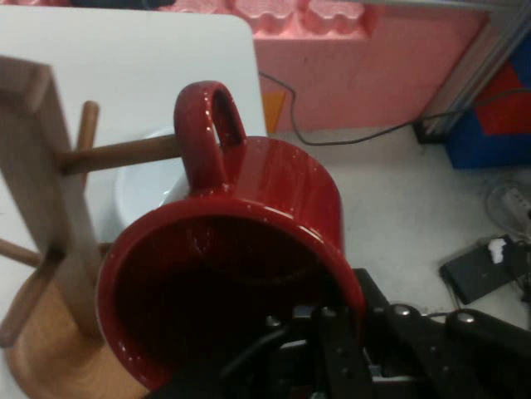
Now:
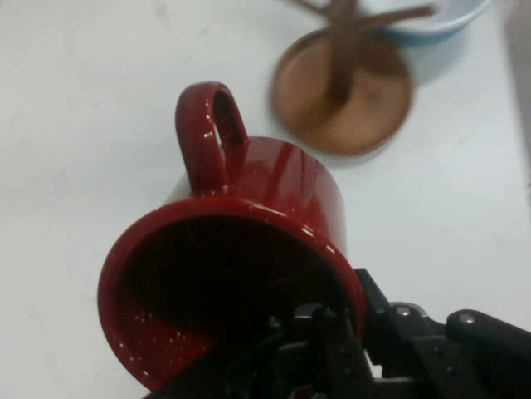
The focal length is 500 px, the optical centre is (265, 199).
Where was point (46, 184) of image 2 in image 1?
out of view
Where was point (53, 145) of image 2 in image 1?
out of view
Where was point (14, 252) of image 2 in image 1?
out of view
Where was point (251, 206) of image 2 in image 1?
moved
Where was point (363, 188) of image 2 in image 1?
out of view
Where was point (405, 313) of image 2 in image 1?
on the gripper
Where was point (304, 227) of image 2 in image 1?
moved
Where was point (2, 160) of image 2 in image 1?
out of view
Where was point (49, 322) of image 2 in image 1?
out of view
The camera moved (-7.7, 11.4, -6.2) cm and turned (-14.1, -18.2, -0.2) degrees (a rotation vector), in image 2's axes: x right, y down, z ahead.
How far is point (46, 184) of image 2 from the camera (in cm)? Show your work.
Match in image 1: out of view, so can't triangulate
Estimated depth ≈ 54.1 cm
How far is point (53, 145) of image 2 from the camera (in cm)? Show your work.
Match in image 1: out of view, so can't triangulate
Estimated depth ≈ 55.2 cm
